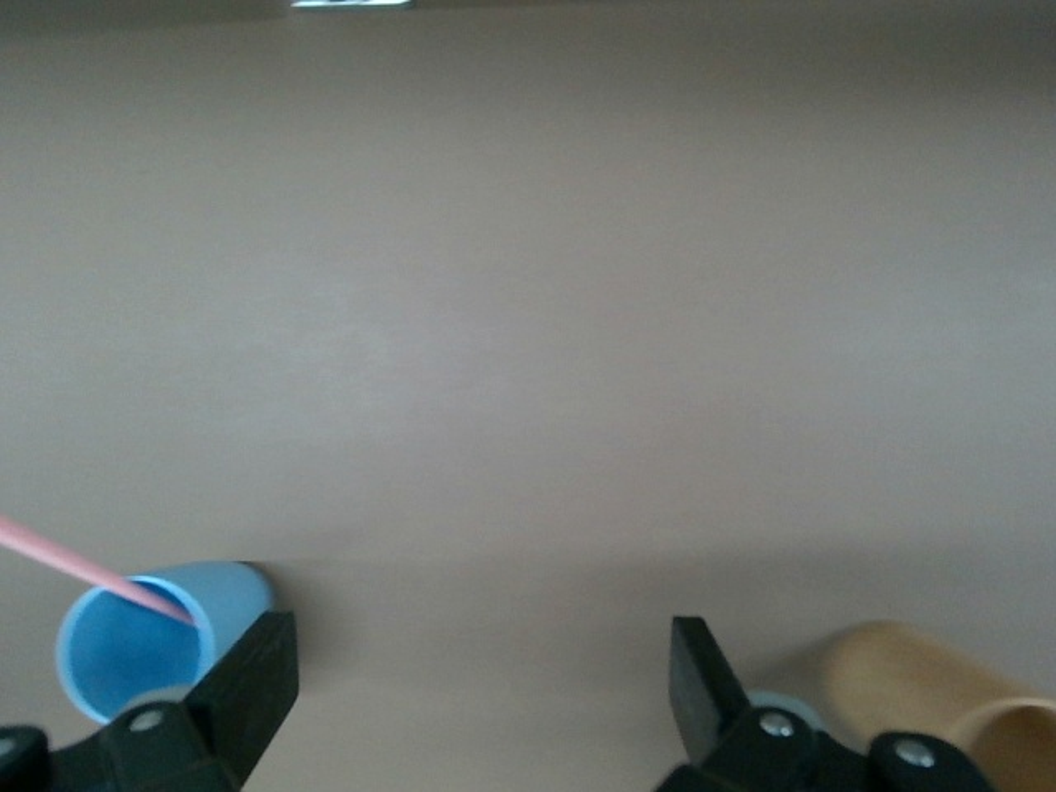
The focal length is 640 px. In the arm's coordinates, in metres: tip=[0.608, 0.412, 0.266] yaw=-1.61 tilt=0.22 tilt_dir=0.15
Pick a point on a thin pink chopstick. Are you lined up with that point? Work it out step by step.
Thin pink chopstick: at (17, 537)
Where the gripper would land: (529, 528)
Error right in the picture ~ -0.213 m
Error up in the picture ~ 0.014 m
Picture right, in the arm's axes = (cos(yaw), sin(yaw)) = (cos(-1.61), sin(-1.61)) = (-0.039, -0.999)
Picture up, in the arm's axes = (-sin(yaw), cos(yaw)) = (0.999, -0.039)
Move = error right * picture right + error up * picture up = -0.213 * (-0.039, -0.999) + 0.014 * (0.999, -0.039) = (0.022, 0.212) m
Goal = tip + move = (0.608, 0.412) + (0.022, 0.212) = (0.630, 0.624) m
Length of the move = sqrt(0.022**2 + 0.212**2) = 0.213 m
Lined up (within 0.02 m)? 0.213 >= 0.02, so no
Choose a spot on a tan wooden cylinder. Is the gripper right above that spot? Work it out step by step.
Tan wooden cylinder: at (893, 680)
Where the gripper would land: (529, 528)
Error right in the picture ~ 0.209 m
Error up in the picture ~ -0.084 m
Picture right, in the arm's axes = (cos(yaw), sin(yaw)) = (cos(-1.61), sin(-1.61)) = (-0.039, -0.999)
Picture up, in the arm's axes = (-sin(yaw), cos(yaw)) = (0.999, -0.039)
Move = error right * picture right + error up * picture up = 0.209 * (-0.039, -0.999) + (-0.084) * (0.999, -0.039) = (-0.092, -0.206) m
Goal = tip + move = (0.608, 0.412) + (-0.092, -0.206) = (0.516, 0.206) m
Length of the move = sqrt((-0.092)**2 + (-0.206)**2) = 0.226 m
Lined up (within 0.02 m)? 0.226 >= 0.02, so no
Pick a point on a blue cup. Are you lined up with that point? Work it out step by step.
Blue cup: at (119, 650)
Where the gripper would land: (529, 528)
Error right in the picture ~ -0.222 m
Error up in the picture ~ -0.058 m
Picture right, in the arm's axes = (cos(yaw), sin(yaw)) = (cos(-1.61), sin(-1.61)) = (-0.039, -0.999)
Picture up, in the arm's axes = (-sin(yaw), cos(yaw)) = (0.999, -0.039)
Move = error right * picture right + error up * picture up = -0.222 * (-0.039, -0.999) + (-0.058) * (0.999, -0.039) = (-0.049, 0.224) m
Goal = tip + move = (0.608, 0.412) + (-0.049, 0.224) = (0.559, 0.636) m
Length of the move = sqrt((-0.049)**2 + 0.224**2) = 0.229 m
Lined up (within 0.02 m)? 0.229 >= 0.02, so no
